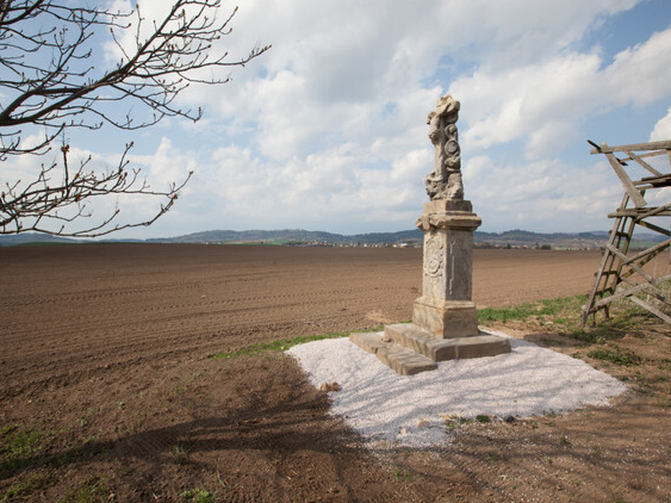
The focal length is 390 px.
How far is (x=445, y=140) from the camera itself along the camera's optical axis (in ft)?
22.1

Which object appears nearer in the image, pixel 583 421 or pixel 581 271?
pixel 583 421

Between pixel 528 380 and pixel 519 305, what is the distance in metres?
8.21

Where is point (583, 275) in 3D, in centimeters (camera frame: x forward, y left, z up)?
(2355, -1524, -152)

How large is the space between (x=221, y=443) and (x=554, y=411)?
3854 mm

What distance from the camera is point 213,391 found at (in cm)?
538

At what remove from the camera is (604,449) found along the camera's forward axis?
375 centimetres

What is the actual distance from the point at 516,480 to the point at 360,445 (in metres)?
1.46

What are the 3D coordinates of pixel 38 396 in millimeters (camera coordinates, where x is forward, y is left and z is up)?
(5996, 4477, -2191)

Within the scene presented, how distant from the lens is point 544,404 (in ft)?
15.6

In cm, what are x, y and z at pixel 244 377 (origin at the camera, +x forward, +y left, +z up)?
(585, 135, -188)

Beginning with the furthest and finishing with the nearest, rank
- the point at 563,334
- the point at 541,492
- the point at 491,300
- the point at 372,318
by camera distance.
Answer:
the point at 491,300 → the point at 372,318 → the point at 563,334 → the point at 541,492

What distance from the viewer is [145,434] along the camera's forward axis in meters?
4.29

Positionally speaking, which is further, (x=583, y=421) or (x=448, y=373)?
(x=448, y=373)

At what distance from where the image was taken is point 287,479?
3477 millimetres

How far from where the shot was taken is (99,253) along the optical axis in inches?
1134

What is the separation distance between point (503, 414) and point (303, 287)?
43.6 ft

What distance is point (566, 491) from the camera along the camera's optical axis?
3176mm

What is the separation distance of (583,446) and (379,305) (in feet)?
31.7

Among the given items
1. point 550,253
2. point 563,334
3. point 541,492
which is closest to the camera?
point 541,492

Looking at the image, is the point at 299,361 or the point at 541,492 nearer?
the point at 541,492

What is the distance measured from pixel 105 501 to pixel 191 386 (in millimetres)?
2379

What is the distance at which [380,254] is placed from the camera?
140ft
